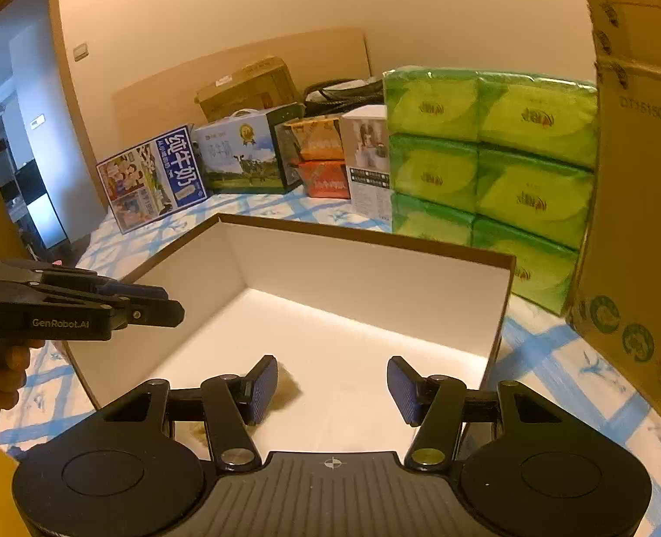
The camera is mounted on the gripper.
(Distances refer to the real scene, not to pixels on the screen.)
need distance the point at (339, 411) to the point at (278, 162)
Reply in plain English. I get 59.6 centimeters.
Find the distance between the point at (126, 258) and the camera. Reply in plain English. 63.9 centimeters, roughly.
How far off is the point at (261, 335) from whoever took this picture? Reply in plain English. 36.6 centimeters.
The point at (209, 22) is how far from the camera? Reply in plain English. It's 118.6 centimeters away.
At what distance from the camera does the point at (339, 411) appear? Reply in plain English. Approximately 26.3 centimeters.
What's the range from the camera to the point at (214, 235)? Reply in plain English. Roughly 39.1 centimeters from the viewpoint.
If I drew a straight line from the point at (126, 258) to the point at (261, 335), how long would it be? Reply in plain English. That's roughly 48.3 centimeters.
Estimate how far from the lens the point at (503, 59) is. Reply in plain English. It's roughly 74.4 centimeters from the lens.
